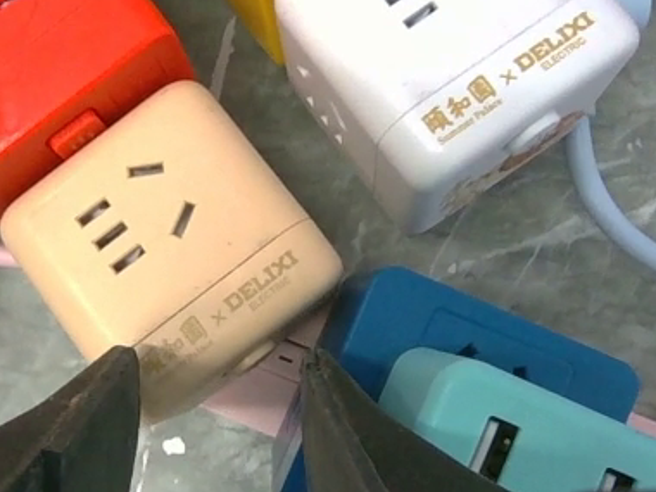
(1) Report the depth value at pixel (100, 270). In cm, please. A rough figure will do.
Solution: 15 centimetres
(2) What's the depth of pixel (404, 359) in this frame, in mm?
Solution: 153 millimetres
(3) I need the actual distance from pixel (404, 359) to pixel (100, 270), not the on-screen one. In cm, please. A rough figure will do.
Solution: 7 centimetres
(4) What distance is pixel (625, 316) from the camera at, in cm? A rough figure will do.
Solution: 24 centimetres
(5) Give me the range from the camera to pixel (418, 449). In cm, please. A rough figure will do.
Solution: 9 centimetres
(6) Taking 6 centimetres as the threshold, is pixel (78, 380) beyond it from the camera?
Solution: yep
